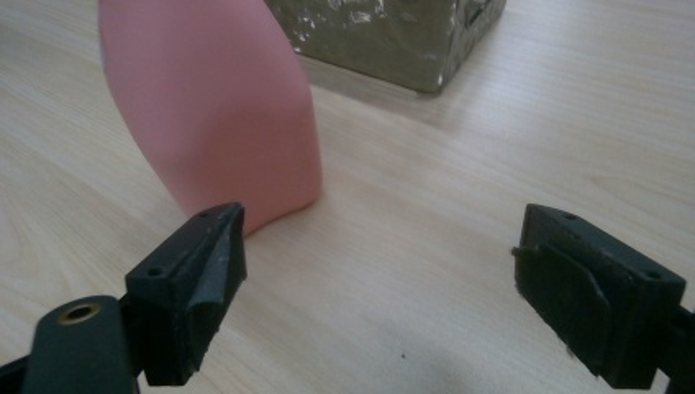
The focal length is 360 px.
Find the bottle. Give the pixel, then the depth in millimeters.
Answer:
(222, 115), 123 millimeters

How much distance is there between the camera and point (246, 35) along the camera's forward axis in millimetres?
115

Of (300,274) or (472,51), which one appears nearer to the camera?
(300,274)

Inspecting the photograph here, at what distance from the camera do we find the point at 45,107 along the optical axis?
0.825 feet

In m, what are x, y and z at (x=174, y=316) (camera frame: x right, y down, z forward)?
(-0.031, 0.021, 0.064)

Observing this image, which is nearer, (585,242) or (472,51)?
(585,242)

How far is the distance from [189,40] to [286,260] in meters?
0.10

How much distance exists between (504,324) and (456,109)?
135 mm

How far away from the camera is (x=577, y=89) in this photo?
23.2cm

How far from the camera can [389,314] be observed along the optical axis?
0.15m

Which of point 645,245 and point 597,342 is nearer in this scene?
point 597,342

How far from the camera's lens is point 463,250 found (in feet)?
0.54

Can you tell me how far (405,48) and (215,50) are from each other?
0.14m

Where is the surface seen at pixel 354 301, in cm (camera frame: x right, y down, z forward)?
(0.3, 4.4, 15.2)

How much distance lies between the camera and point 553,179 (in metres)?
0.18

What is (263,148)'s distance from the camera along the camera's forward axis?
5.58 inches

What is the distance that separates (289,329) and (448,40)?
0.590 ft

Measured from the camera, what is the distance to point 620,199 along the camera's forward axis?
17.5 centimetres
